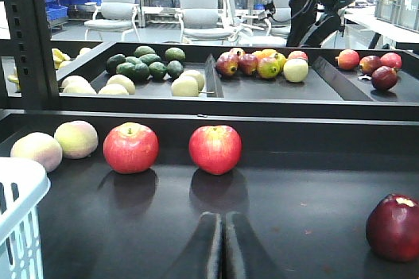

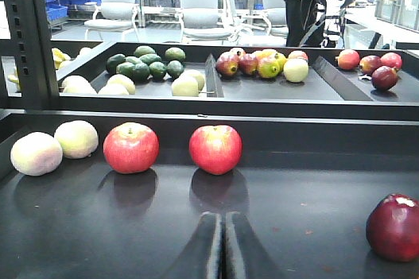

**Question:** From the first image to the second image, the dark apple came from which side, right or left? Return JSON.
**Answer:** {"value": "left"}

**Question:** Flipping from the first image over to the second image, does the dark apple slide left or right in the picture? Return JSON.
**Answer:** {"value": "right"}

